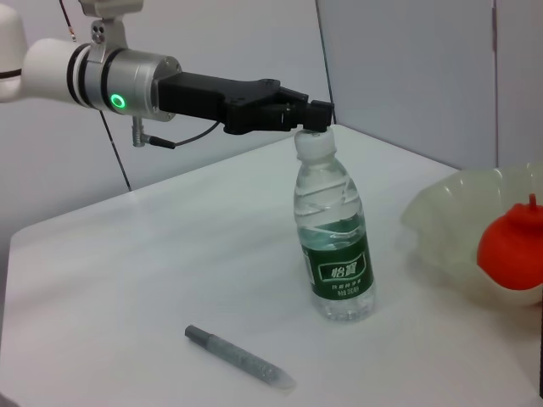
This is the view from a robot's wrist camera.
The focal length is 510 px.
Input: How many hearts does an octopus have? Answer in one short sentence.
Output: An octopus has three hearts.
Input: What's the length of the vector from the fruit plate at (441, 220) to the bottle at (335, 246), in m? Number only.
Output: 0.161
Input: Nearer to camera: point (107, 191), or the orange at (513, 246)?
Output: orange at (513, 246)
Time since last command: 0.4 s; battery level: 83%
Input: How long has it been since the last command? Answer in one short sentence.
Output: It has been 0.4 s since the last command.
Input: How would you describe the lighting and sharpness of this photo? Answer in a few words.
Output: Brightly lit, slightly soft focus
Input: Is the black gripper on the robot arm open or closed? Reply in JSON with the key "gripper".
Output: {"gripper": "closed"}
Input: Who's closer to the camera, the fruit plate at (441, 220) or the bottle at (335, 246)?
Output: bottle
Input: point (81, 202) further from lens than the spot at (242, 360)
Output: yep
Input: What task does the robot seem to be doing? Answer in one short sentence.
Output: The robot seems to be gripping a water bottle by its cap to move or handle it.
